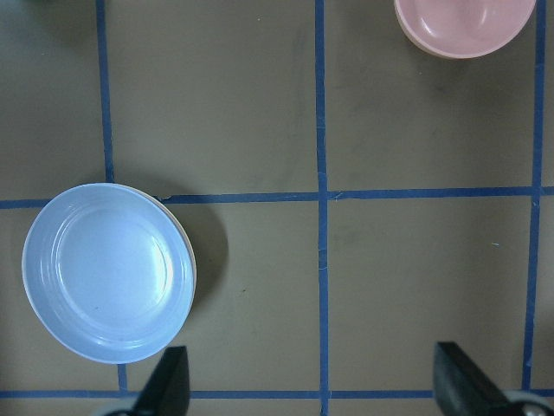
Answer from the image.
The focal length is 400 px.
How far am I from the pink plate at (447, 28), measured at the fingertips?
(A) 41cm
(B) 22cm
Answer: (A)
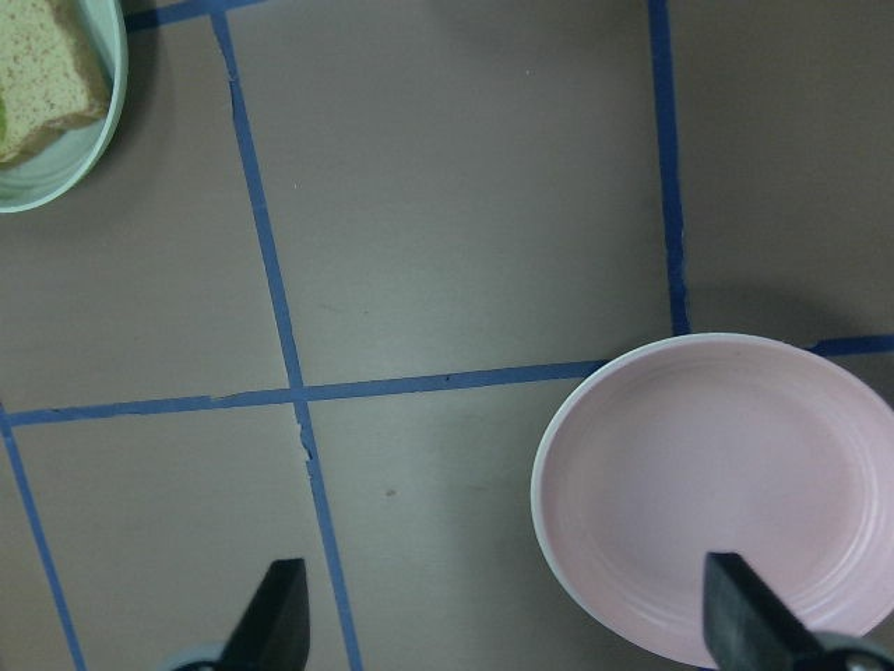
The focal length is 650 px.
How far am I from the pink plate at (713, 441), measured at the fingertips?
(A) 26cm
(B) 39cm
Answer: (A)
